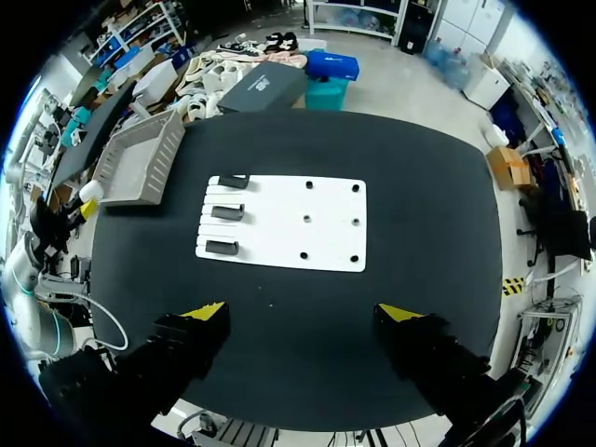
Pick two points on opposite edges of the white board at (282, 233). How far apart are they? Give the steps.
Actual size ≈ 15.8 cm
Opposite edges: (280, 266), (286, 176)
Size in pixels = √((286 - 280)² + (266 - 176)²) = 90 px
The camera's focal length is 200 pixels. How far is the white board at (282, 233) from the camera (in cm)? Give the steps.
Depth = focal length × actual size / size in pixels = 200 × 15.8 / 90 = 35.1 cm
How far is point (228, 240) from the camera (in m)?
0.327
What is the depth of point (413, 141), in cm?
35.3
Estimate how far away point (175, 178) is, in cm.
37.3
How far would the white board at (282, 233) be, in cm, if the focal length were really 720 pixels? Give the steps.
Depth = focal length × actual size / size in pixels = 720 × 15.8 / 90 = 126.4 cm
